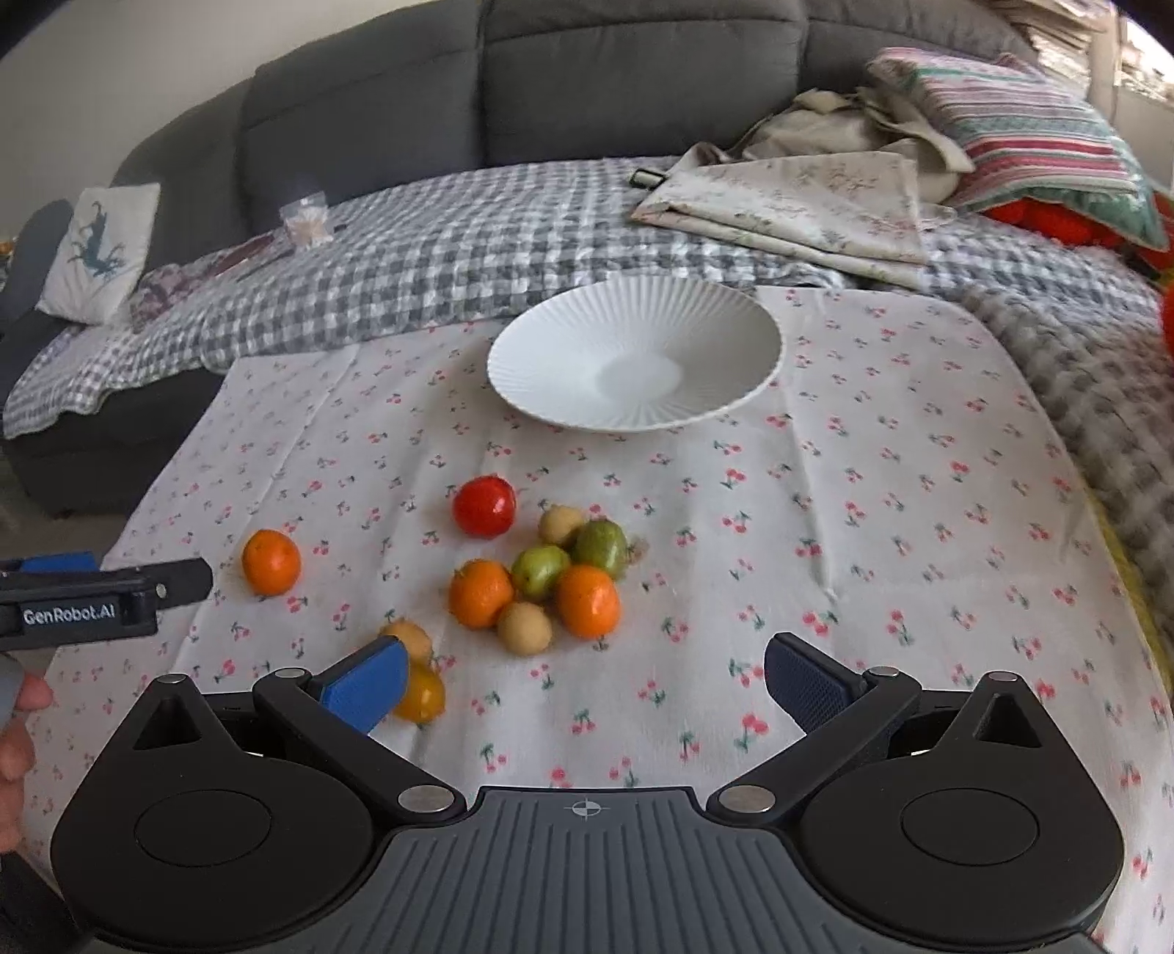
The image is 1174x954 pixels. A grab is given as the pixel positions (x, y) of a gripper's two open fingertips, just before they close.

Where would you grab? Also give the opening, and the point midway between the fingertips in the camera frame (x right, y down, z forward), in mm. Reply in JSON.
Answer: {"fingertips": [[246, 600], [310, 539]], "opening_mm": 62, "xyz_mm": [-208, 42, 324]}

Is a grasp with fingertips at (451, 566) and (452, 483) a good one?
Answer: No

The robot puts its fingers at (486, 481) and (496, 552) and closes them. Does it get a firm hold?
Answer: Yes

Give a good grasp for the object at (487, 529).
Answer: [[426, 546], [551, 487]]

